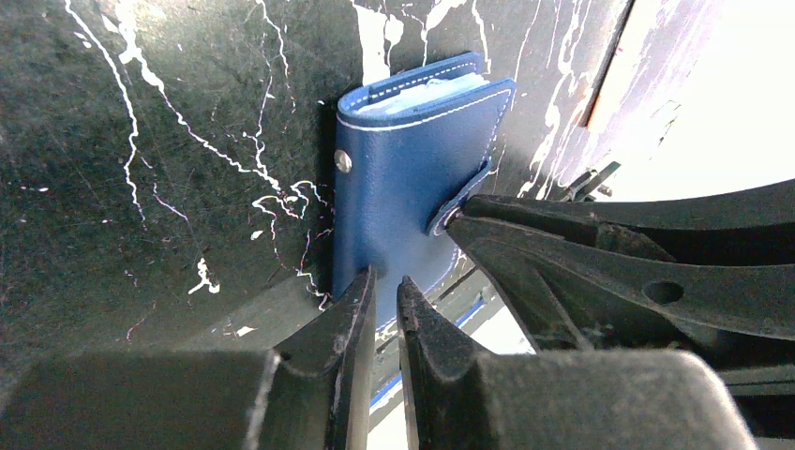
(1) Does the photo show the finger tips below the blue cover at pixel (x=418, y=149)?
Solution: yes
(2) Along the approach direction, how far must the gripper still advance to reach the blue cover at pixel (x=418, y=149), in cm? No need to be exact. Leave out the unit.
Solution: 2
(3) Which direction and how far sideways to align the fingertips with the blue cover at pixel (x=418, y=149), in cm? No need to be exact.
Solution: 1 to the right
